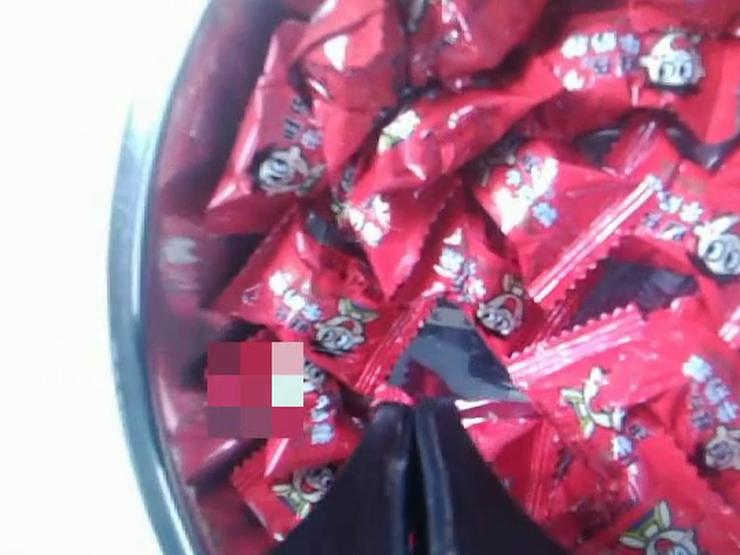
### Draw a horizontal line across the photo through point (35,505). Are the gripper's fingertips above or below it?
The gripper's fingertips appear above point (35,505) in the photo.

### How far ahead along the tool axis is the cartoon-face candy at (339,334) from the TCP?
Roughly 0.038 metres ahead of the tips.

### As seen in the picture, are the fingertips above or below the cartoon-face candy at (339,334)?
The fingertips appear below the cartoon-face candy at (339,334) in the picture.

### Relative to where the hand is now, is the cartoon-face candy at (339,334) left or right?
From what I can see, left.

